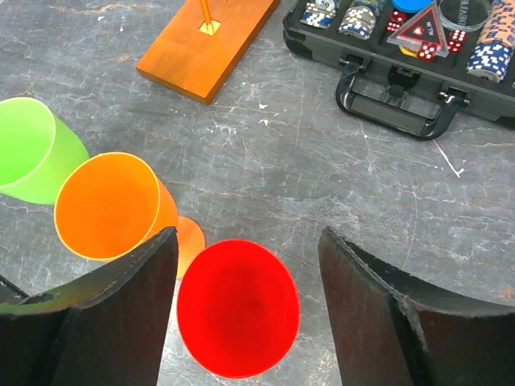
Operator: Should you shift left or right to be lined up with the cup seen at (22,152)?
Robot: left
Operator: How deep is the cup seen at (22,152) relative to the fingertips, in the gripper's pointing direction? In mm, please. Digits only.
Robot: 156
